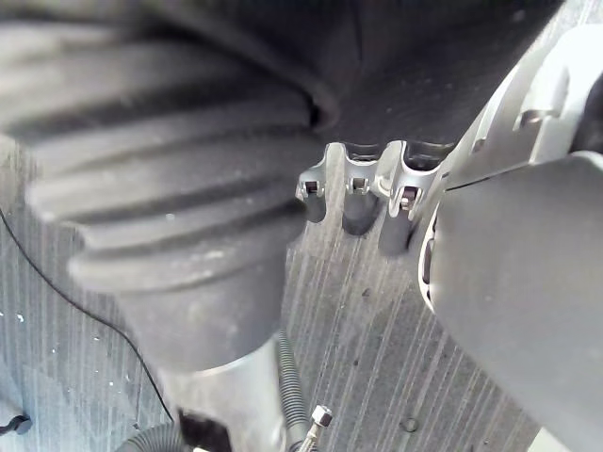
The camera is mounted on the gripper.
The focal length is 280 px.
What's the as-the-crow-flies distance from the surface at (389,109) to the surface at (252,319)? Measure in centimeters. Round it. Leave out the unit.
6
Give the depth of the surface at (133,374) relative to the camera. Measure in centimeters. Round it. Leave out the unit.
90
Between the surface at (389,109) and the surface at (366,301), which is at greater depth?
surface at (366,301)
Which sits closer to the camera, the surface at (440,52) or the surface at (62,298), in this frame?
surface at (440,52)
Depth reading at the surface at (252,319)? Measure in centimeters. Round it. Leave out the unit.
6
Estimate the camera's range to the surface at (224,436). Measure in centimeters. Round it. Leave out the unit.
7
